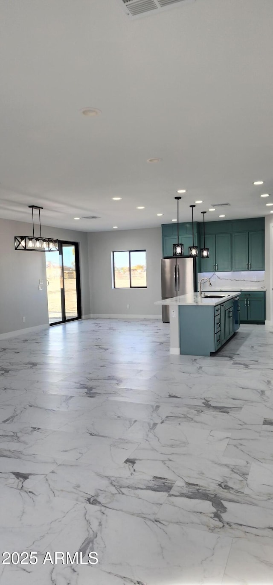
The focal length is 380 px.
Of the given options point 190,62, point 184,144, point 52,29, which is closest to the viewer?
point 52,29

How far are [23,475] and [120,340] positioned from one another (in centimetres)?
502

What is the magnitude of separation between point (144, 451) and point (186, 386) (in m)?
1.67

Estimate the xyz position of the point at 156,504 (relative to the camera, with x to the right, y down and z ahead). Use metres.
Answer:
(0.12, 1.26, 2.25)

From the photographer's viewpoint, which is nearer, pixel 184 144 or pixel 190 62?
pixel 190 62

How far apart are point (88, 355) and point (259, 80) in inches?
191

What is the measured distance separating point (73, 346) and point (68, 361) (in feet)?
3.91

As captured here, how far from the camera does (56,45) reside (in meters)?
2.06

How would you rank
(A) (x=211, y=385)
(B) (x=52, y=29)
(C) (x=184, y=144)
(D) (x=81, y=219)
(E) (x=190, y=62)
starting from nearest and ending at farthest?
(B) (x=52, y=29), (E) (x=190, y=62), (C) (x=184, y=144), (A) (x=211, y=385), (D) (x=81, y=219)

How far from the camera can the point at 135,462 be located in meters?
2.74

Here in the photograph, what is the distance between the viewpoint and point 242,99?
2.76 meters

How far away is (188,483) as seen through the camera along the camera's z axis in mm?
2475

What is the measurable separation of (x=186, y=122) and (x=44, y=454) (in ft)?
9.51

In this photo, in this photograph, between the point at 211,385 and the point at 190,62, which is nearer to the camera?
the point at 190,62

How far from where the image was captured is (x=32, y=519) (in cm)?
214

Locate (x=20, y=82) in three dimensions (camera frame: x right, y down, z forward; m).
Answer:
(-0.74, -1.34, 2.43)

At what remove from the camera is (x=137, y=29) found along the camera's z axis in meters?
1.94

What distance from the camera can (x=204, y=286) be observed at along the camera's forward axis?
1019 centimetres

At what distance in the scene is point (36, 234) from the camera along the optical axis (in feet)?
31.2

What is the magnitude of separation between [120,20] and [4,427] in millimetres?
3246

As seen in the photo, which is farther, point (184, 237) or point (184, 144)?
point (184, 237)

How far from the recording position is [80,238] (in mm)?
11172

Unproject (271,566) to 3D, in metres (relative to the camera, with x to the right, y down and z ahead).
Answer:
(0.62, 1.26, 1.75)
